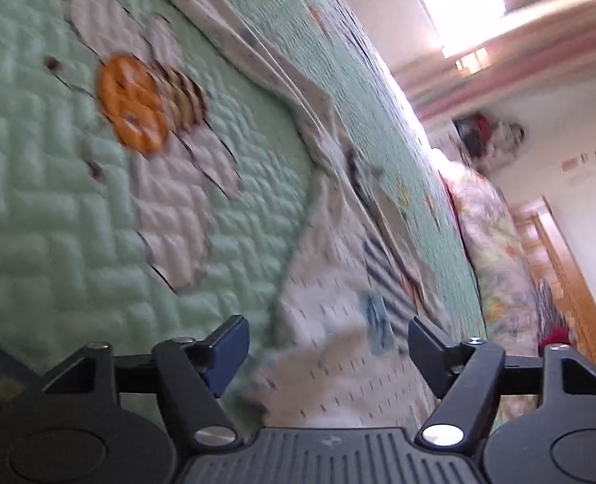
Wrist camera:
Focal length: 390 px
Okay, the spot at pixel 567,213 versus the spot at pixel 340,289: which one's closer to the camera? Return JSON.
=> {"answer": "spot at pixel 340,289"}
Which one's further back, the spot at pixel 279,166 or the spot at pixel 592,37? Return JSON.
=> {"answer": "spot at pixel 592,37"}
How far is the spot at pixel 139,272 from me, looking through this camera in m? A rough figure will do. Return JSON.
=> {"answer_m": 0.16}
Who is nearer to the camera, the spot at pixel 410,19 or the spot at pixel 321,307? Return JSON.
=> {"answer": "spot at pixel 321,307"}
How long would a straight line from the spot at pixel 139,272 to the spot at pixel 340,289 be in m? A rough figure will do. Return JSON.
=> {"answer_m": 0.19}
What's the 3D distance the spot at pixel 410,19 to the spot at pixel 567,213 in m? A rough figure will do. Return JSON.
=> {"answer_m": 1.64}
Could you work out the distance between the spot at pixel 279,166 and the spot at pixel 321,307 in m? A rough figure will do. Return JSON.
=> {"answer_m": 0.12}
